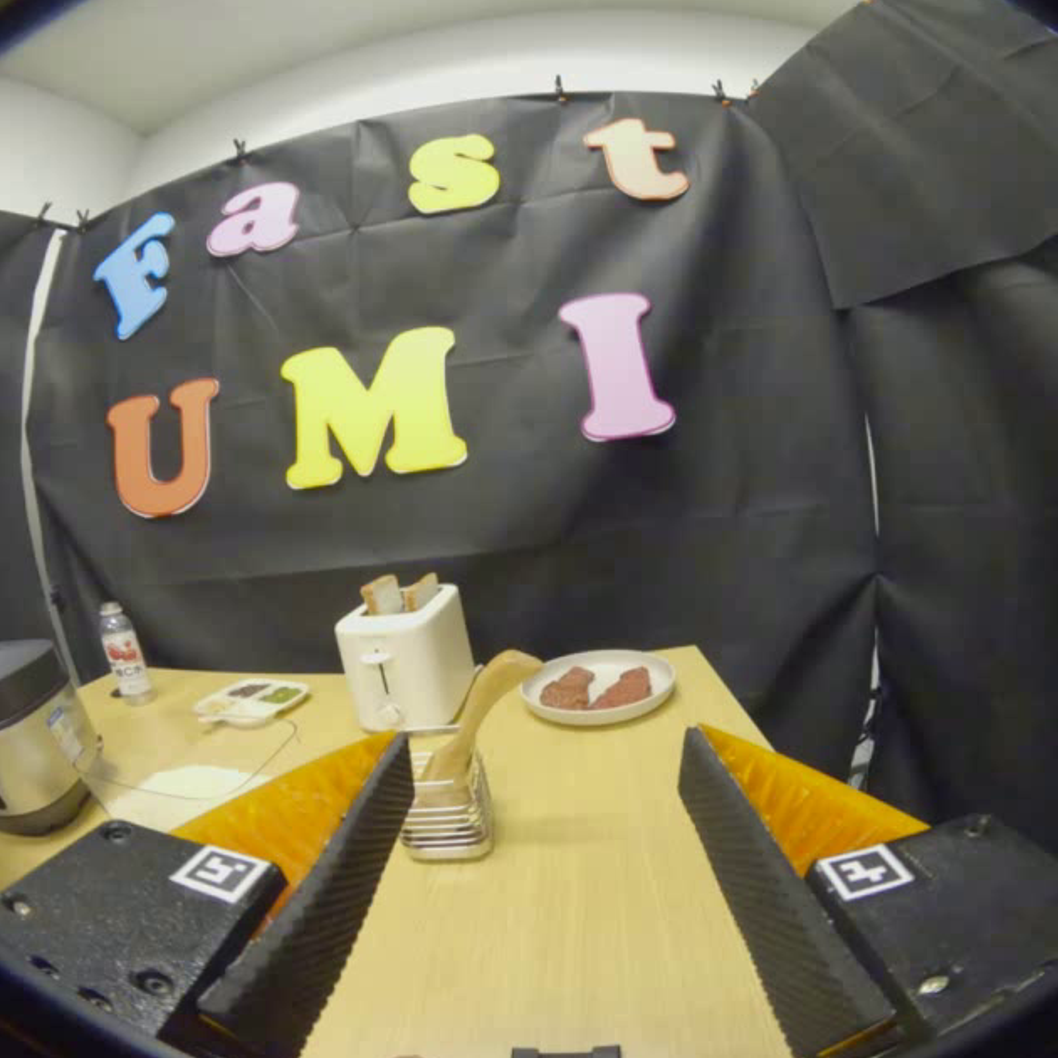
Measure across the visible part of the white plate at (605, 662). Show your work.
Physical size ≈ 20.4 cm
Opposite edges: (523, 697), (674, 678)
Apparent size = √((674 − 523)² + (697 − 678)²) = 152 px
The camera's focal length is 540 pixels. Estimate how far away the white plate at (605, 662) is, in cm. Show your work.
Depth = focal length × physical size ÷ apparent size = 540 × 20.4 ÷ 152 = 72.5 cm
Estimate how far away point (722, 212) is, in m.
0.884
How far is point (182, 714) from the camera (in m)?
0.668
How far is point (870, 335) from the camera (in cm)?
80.2
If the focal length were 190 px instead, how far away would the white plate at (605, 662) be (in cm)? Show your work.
Depth = focal length × physical size ÷ apparent size = 190 × 20.4 ÷ 152 = 25.5 cm
